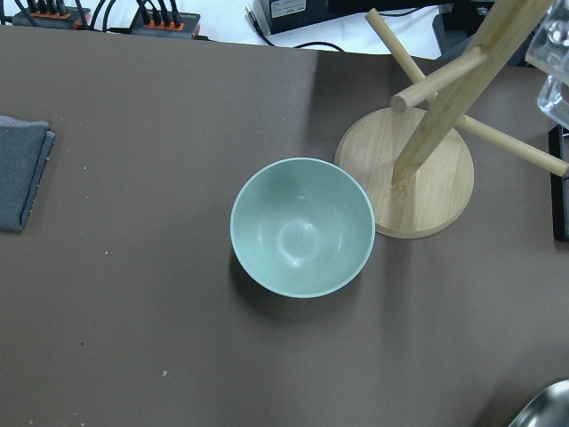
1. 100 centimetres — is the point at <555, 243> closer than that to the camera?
yes
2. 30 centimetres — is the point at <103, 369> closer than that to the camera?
no
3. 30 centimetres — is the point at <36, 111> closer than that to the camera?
no
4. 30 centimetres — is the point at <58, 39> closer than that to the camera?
no
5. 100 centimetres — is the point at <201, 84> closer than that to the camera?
yes
